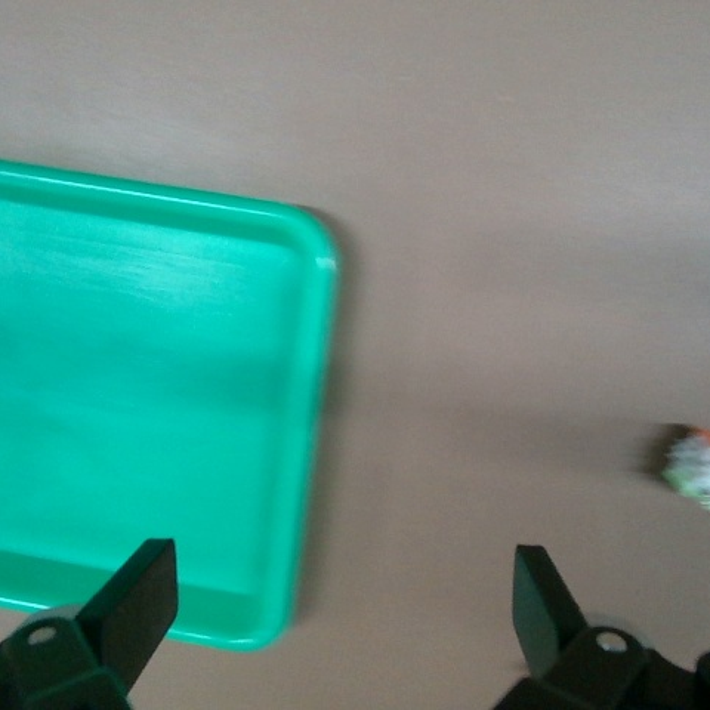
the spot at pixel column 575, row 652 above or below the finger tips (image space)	Below
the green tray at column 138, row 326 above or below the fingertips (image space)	Above
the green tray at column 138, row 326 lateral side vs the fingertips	Left
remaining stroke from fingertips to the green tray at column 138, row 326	15.0 centimetres
